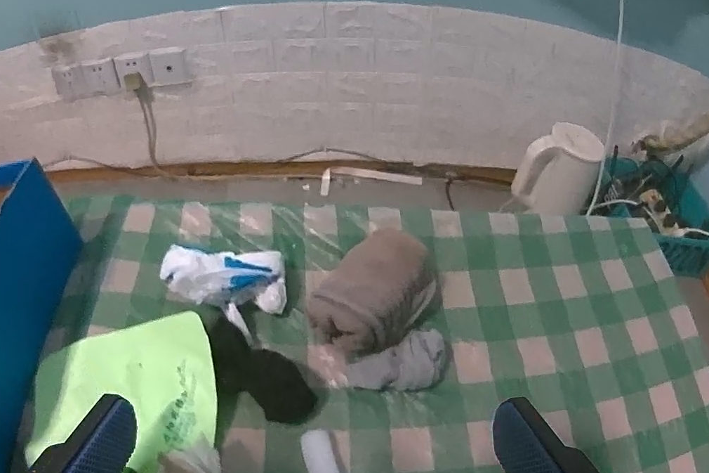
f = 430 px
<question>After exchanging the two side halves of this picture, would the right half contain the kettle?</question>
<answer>no</answer>
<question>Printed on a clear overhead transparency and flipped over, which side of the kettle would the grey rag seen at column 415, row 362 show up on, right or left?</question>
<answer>right</answer>
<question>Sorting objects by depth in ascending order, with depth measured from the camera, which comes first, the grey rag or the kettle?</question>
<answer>the grey rag</answer>
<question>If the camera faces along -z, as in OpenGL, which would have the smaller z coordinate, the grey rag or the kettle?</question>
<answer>the kettle</answer>
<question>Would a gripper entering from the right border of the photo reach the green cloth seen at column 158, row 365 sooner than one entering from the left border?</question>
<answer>no</answer>
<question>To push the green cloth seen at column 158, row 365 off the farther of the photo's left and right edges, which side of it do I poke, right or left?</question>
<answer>left</answer>
